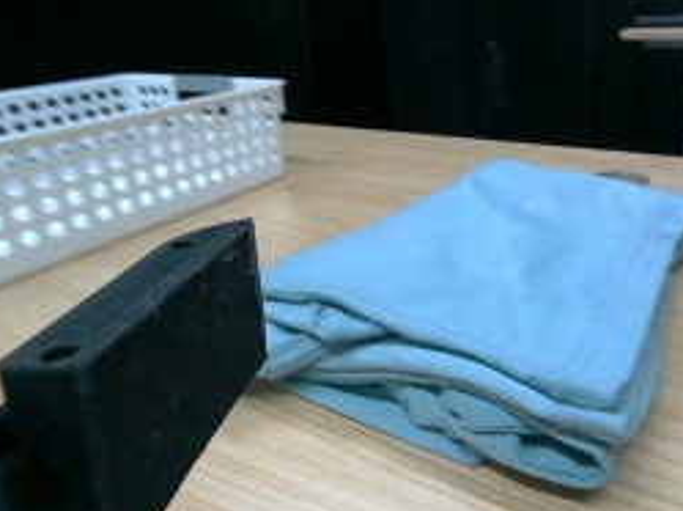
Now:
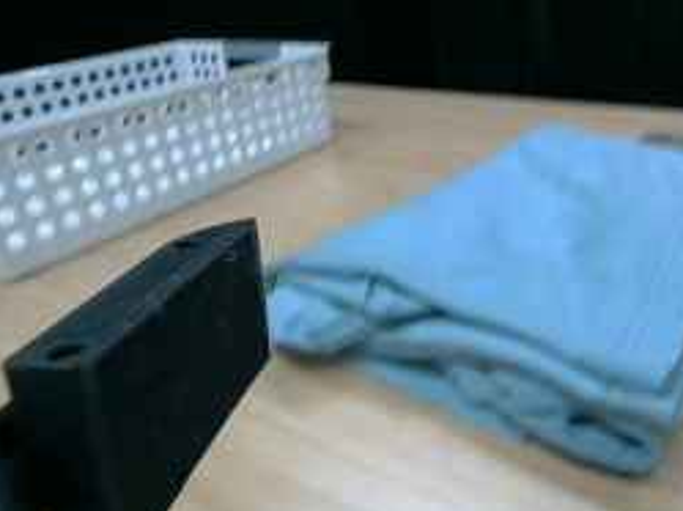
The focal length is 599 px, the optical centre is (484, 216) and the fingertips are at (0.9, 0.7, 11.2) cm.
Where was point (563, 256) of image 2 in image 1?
[516, 280]
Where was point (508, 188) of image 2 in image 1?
[463, 217]
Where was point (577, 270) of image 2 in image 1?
[530, 292]
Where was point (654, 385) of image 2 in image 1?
[606, 401]
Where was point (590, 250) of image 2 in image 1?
[542, 273]
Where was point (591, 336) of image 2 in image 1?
[543, 355]
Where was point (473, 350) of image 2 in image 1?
[426, 371]
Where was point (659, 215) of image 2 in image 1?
[610, 242]
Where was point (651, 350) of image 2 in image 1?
[603, 367]
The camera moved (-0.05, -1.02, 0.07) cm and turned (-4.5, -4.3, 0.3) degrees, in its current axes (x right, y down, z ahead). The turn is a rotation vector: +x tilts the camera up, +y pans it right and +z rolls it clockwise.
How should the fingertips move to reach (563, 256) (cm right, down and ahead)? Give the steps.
In image 1: (516, 280)
Lens distortion: small
Corrected for the turn = (516, 280) rotated by (4.5, 4.3, -0.3) degrees = (561, 233)
Disparity in y = 233 - 256 = -23 px
Pixels from centre = 233 - 216 = 17 px
Depth = (focal length * move down - pixels from centre * move ahead) / disparity = (599 * (-1.02) - 17 * 0.07) / (-23) = (-610.98 - 1.19) / (-23) = -612.17 / (-23) = 26.6 cm
Right of the camera = (x - centre x) * depth / focal length = (563 - 484) * 26.6 / 599 = 3.5 cm
Down from the camera = (y - centre y) * depth / focal length = (256 - 216) * 26.6 / 599 = 1.8 cm
Offset = (right, down, depth) - fingertips = (3.5, 1.8, 26.6) - (0.9, 0.7, 11.2) = (2.6, 1.1, 15.4) cm
Would the fingertips close on that exact spot? no
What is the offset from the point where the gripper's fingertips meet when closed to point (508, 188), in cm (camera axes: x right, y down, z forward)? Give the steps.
In image 1: (463, 217)
Lens distortion: small
Corrected for the turn = (463, 217) rotated by (4.5, 4.3, -0.3) degrees = (508, 170)
Disparity in y = 170 - 188 = -18 px
Pixels from centre = 170 - 216 = -46 px
Depth = (focal length * move down - pixels from centre * move ahead) / disparity = (599 * (-1.02) - (-46) * 0.07) / (-18) = (-610.98 - (-3.22)) / (-18) = -607.76 / (-18) = 33.8 cm
Right of the camera = (x - centre x) * depth / focal length = (508 - 484) * 33.8 / 599 = 1.4 cm
Down from the camera = (y - centre y) * depth / focal length = (188 - 216) * 33.8 / 599 = -1.6 cm
Offset = (right, down, depth) - fingertips = (1.4, -1.6, 33.8) - (0.9, 0.7, 11.2) = (0.5, -2.3, 22.6) cm
Would the fingertips close on that exact spot? no
